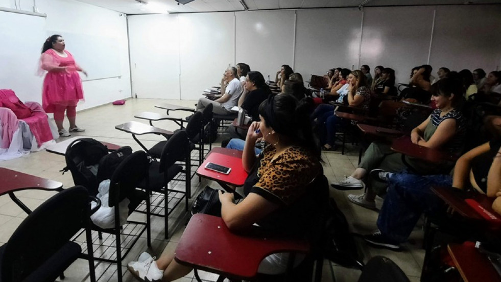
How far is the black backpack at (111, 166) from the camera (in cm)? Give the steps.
Edges: (129, 146), (98, 182)
Real span ≈ 34.7 cm
Apparent span = √((129 - 98)² + (182 - 146)²) = 48 px
Focal length ≈ 260 px
Depth = focal length · real span / apparent span = 260 · 34.7 / 48 = 188.0 cm
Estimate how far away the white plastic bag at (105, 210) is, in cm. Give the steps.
Edges: (109, 179), (109, 228)
Real span ≈ 32.0 cm
Apparent span = 228 - 179 = 49 px
Depth = focal length · real span / apparent span = 260 · 32.0 / 49 = 169.8 cm
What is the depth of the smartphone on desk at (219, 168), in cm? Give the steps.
Edges: (205, 165), (230, 172)
Real span ≈ 18.0 cm
Apparent span = √((230 - 205)² + (172 - 165)²) = 26 px
Depth = focal length · real span / apparent span = 260 · 18.0 / 26 = 180.0 cm
